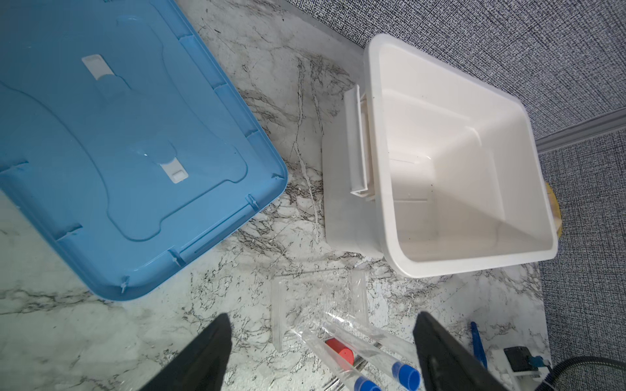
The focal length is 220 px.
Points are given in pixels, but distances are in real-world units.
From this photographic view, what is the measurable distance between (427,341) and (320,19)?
54.8 centimetres

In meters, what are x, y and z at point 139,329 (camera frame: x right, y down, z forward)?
(-0.195, 0.129, 0.233)

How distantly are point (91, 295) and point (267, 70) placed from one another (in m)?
0.35

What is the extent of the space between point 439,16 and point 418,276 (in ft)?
1.63

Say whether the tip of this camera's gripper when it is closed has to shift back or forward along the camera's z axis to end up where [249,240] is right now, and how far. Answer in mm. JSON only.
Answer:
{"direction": "forward", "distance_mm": 204}

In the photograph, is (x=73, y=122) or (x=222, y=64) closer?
(x=73, y=122)

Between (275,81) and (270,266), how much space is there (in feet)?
0.91

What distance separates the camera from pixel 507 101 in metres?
0.34

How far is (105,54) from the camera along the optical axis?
0.856ft

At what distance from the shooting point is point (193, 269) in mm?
264

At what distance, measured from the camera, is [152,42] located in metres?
0.29

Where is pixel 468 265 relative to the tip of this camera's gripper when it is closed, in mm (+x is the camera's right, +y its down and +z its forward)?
(151, 10, 129)

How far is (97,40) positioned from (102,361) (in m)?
0.33

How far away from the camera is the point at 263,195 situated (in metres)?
0.31

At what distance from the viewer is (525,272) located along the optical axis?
0.58 meters

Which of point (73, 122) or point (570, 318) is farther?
point (570, 318)

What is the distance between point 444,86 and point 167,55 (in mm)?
375

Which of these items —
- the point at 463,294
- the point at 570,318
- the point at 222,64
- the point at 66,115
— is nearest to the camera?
the point at 66,115

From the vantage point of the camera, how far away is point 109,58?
26.2 cm

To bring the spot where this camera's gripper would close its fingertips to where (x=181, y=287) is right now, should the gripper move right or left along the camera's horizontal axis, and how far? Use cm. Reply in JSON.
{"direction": "left", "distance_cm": 16.4}

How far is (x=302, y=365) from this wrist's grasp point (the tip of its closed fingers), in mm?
260

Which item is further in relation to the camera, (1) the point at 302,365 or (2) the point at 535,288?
(2) the point at 535,288

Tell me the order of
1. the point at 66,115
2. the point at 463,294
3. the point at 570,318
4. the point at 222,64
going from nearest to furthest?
the point at 66,115 < the point at 222,64 < the point at 463,294 < the point at 570,318

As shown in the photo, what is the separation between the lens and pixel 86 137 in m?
0.24

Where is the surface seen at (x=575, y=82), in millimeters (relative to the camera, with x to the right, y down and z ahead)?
(611, -267, 526)

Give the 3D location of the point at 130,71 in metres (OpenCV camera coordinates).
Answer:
(-0.235, -0.149, 0.269)

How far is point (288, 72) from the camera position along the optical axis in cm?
37.6
